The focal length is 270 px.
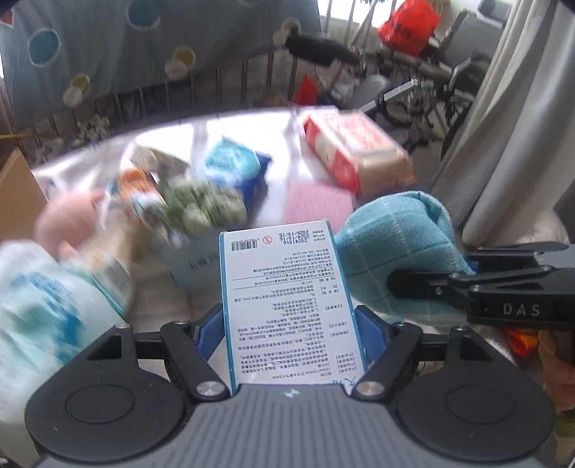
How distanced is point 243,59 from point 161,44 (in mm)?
451

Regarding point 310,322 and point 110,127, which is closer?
point 310,322

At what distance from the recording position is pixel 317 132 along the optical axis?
1.366 feet

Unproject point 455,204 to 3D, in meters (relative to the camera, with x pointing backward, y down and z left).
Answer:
(-0.983, -0.132, -0.707)

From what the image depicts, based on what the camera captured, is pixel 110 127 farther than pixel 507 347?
Yes

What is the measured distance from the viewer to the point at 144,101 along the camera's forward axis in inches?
48.46

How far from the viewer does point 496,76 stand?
24.27 inches

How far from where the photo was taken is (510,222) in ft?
2.622

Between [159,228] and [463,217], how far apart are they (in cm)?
112.9

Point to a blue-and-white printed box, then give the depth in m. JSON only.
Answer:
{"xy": [285, 289], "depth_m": 0.126}

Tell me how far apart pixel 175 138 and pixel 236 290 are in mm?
406

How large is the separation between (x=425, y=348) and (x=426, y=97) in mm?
1085

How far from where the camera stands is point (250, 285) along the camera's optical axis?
0.127 metres

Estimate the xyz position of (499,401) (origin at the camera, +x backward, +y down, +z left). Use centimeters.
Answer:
(-4.1, 4.0, -5.2)

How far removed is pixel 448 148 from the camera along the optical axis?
1022mm

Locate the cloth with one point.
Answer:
(390, 235)

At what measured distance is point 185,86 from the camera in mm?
1271

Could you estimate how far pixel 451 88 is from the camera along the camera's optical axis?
32.39 inches

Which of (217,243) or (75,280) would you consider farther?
(217,243)
